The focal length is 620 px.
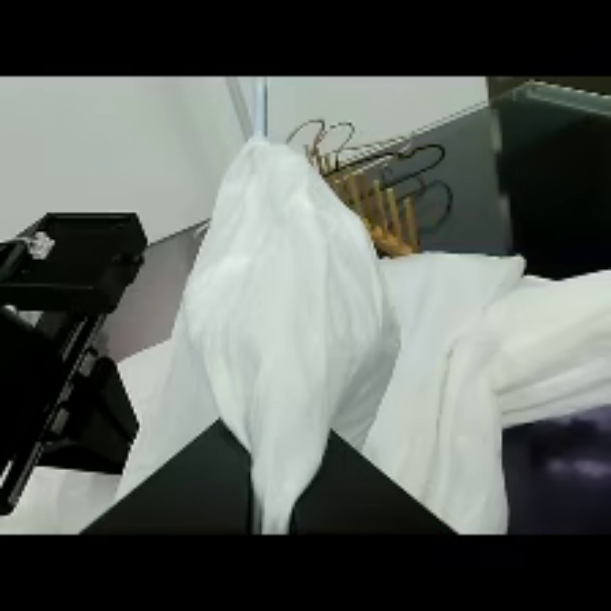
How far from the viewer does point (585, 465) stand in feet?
1.634

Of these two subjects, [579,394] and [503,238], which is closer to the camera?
[579,394]

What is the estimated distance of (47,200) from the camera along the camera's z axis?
42.49 inches

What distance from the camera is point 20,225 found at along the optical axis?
1086 millimetres

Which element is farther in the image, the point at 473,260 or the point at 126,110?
the point at 126,110

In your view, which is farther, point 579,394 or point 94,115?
point 94,115

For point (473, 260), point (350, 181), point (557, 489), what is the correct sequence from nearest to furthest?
1. point (557, 489)
2. point (473, 260)
3. point (350, 181)

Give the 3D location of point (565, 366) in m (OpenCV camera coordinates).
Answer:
(0.272, 0.025, 0.565)

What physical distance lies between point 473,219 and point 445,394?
41.3cm

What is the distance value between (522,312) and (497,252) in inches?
7.63

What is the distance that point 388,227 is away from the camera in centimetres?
88.3

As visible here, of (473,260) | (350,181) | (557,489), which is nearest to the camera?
(557,489)

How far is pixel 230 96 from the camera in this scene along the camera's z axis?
1.097 m

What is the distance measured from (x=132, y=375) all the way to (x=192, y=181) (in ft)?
1.683

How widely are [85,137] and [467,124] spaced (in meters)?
0.685

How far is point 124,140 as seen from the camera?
1.073 metres

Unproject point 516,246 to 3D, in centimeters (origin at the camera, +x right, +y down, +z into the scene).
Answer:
(31.2, -11.4, 77.6)

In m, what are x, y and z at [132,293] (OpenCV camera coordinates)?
(-0.210, -0.073, 0.992)

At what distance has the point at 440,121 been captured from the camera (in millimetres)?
1200

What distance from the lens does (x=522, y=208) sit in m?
0.849

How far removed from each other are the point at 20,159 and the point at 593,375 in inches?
35.61

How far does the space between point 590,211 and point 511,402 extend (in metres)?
0.374

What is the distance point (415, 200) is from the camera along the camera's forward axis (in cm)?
95.9
